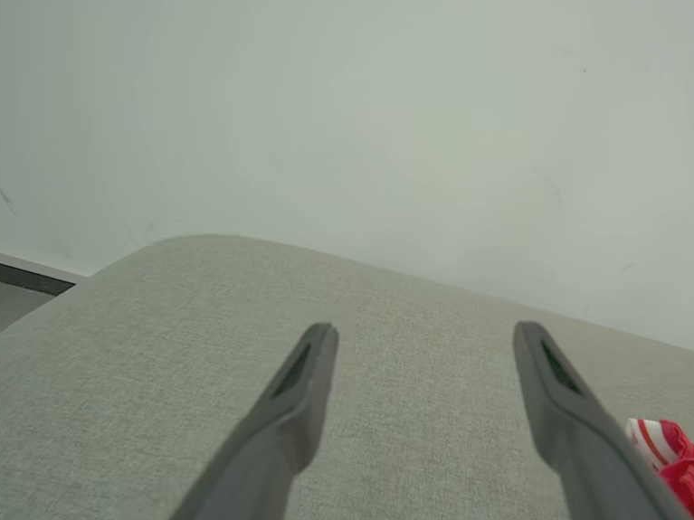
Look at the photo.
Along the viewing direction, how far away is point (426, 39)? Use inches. about 24.4 inches
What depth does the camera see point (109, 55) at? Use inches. about 28.9 inches
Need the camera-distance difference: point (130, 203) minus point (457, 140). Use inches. about 7.2 inches
